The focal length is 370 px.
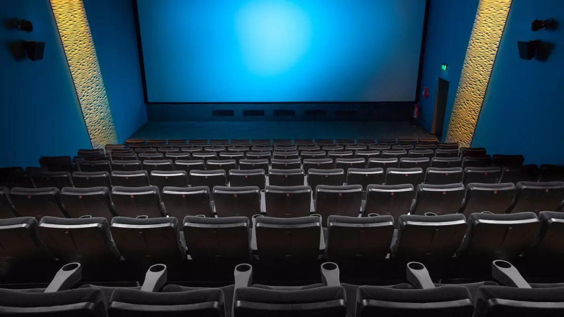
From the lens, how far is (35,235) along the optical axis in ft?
8.82

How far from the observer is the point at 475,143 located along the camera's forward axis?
29.1 ft

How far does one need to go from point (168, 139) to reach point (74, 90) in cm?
316

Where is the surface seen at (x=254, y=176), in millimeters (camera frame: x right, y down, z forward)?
(-349, 229, 4633)

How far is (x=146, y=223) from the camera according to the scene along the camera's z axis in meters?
2.67

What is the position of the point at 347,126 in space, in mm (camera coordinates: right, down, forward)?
(2179, -1086, 12414)

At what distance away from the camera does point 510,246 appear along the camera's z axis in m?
2.74

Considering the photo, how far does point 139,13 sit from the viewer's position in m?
11.6

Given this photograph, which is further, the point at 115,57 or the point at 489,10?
the point at 115,57

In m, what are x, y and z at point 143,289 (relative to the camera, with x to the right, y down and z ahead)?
(-0.77, 0.73, 2.06)

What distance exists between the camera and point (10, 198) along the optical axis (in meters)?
3.70

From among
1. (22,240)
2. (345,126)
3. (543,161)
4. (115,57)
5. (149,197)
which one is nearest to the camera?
(22,240)

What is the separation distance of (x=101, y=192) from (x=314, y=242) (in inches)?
89.1

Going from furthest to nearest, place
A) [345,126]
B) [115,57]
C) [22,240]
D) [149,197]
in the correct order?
[345,126], [115,57], [149,197], [22,240]

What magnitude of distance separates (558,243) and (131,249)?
3123 mm

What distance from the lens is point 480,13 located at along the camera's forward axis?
8.38 metres

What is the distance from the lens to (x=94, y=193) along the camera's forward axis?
3670 mm

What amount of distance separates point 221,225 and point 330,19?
1036 centimetres

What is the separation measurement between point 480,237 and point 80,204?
3.61 m

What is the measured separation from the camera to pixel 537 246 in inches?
109

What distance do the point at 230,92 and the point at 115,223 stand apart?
1020 centimetres

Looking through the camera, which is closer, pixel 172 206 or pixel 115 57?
pixel 172 206

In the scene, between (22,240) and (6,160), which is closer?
(22,240)
